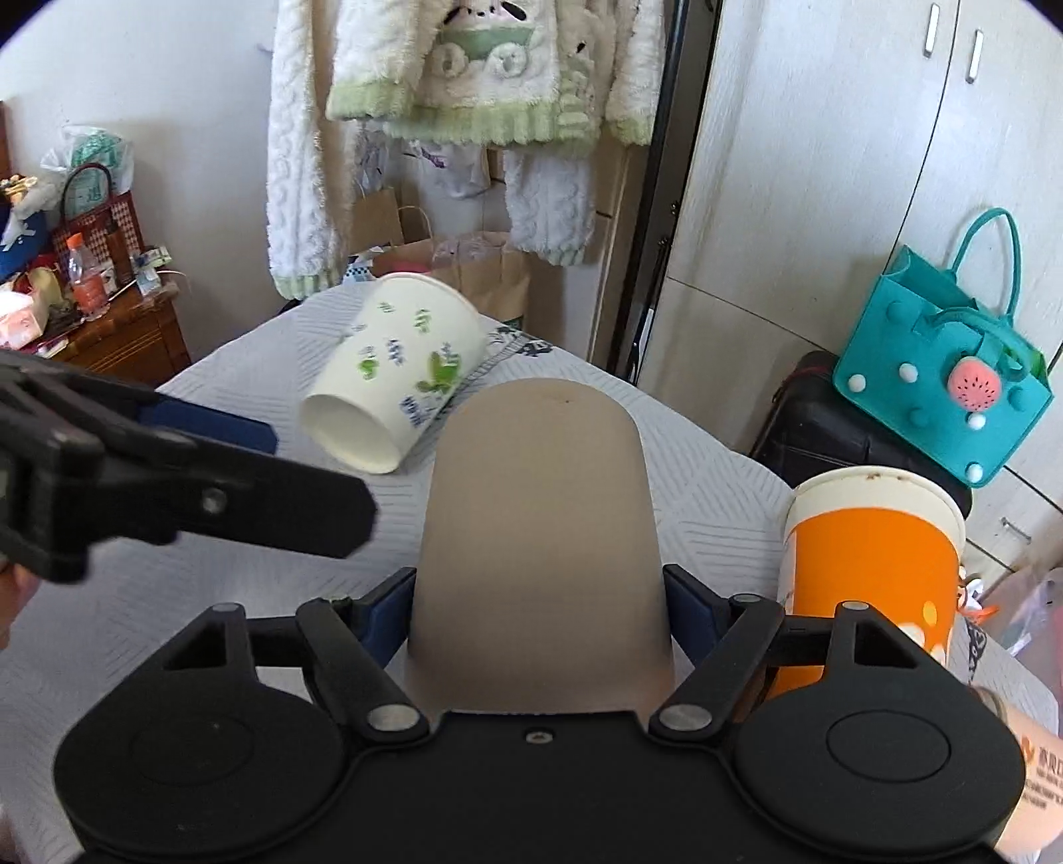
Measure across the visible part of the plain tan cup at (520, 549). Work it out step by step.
Physical size ~ 6.1 cm
Opposite edges: (421, 546), (660, 554)
Size in the image = sqrt((660 - 421)**2 + (554 - 546)**2) = 239 px
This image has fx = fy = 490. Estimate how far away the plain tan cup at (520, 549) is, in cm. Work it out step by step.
Depth = focal length * physical size / size in the image = 490 * 6.1 / 239 = 12.5 cm
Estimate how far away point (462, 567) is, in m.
0.110
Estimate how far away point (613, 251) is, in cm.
100.3
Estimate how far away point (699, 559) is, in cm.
21.2
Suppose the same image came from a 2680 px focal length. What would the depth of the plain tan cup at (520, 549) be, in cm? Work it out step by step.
Depth = focal length * physical size / size in the image = 2680 * 6.1 / 239 = 68.4 cm
